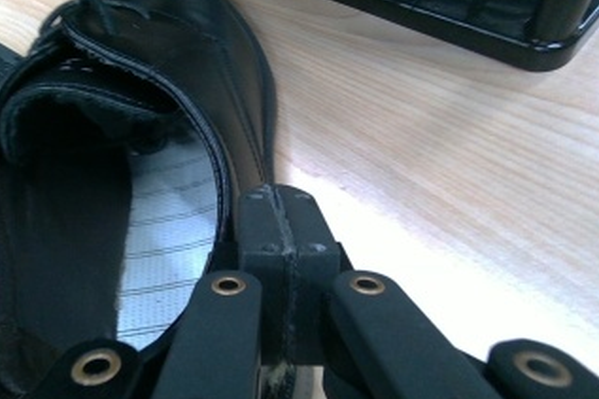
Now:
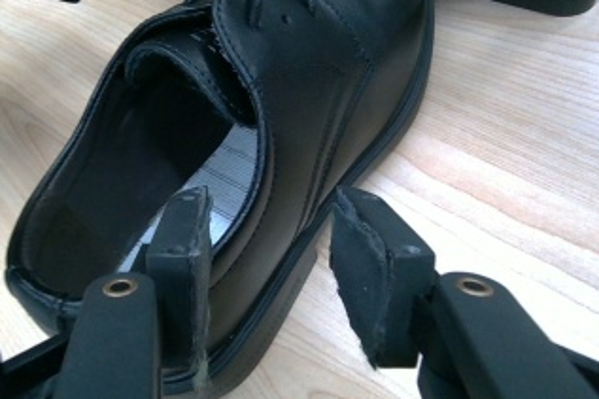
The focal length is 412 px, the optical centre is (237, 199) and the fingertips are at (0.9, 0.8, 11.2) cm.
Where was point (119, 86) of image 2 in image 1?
[4, 173]
